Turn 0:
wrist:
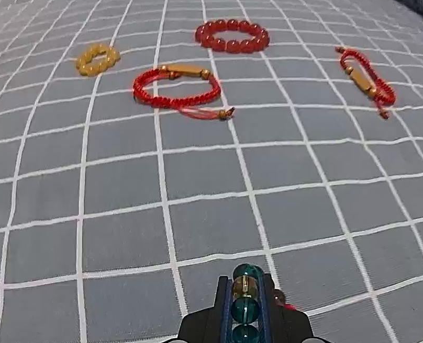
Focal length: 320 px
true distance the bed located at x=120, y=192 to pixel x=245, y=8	314 millimeters
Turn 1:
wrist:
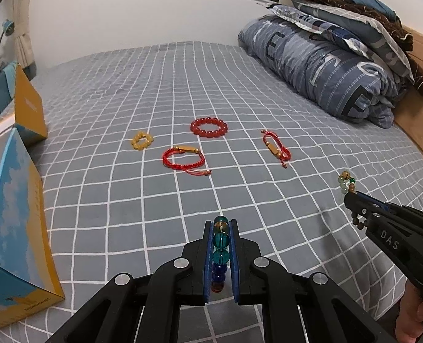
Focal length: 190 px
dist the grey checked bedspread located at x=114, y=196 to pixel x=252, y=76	734 millimeters
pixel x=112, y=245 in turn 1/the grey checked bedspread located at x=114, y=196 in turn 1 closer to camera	Pixel x=112, y=245 in turn 1
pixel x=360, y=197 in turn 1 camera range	148 millimeters
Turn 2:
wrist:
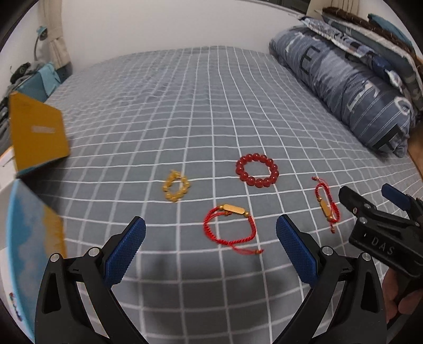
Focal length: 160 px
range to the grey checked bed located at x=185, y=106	410 millimeters
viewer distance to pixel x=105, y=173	247 millimeters
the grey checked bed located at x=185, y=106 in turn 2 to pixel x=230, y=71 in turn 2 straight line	369 millimeters
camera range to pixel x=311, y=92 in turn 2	571 millimeters
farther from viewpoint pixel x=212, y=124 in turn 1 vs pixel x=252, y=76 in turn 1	Pixel x=252, y=76 in turn 1
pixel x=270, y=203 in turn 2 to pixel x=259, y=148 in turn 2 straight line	125 millimeters
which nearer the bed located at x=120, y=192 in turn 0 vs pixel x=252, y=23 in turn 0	The bed located at x=120, y=192 in turn 0
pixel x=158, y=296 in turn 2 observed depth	139 millimeters
